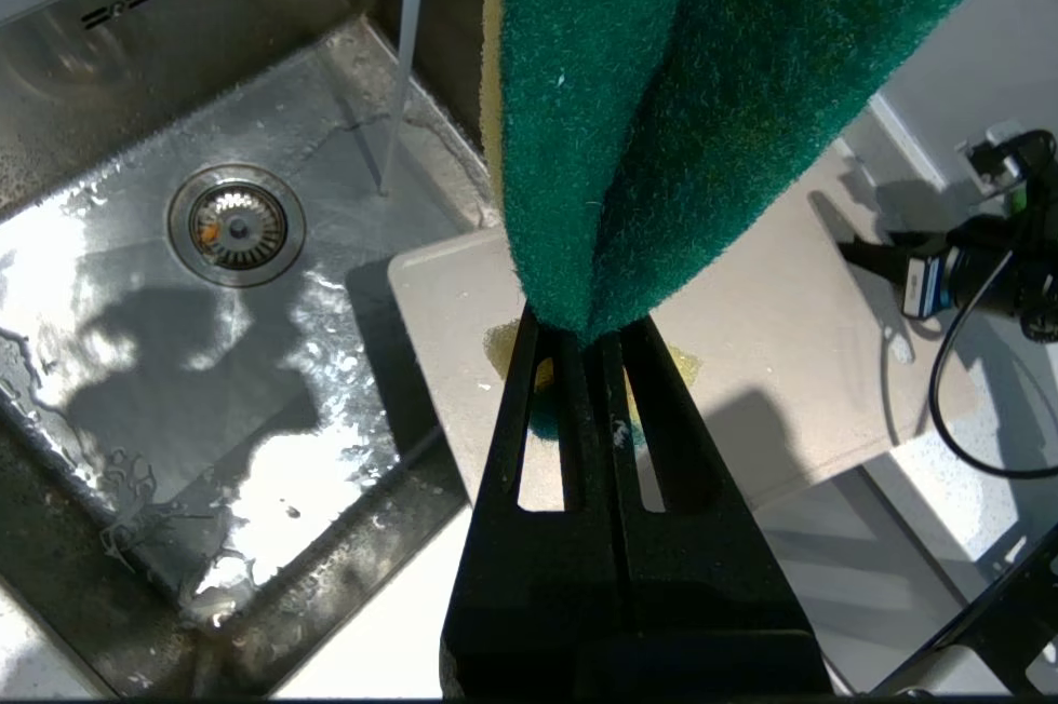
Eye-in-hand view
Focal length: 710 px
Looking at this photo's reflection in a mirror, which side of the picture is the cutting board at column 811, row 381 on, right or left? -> left
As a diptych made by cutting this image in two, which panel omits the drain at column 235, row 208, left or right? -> right
